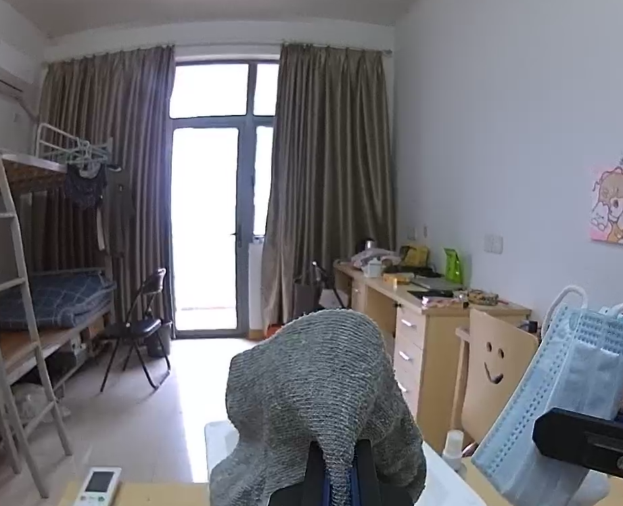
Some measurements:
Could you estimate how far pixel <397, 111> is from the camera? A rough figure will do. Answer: 3.6 m
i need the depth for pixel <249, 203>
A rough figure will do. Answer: 3.7 m
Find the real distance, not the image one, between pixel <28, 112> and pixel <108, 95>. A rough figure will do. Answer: 0.8 m
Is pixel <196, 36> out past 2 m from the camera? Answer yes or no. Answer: yes
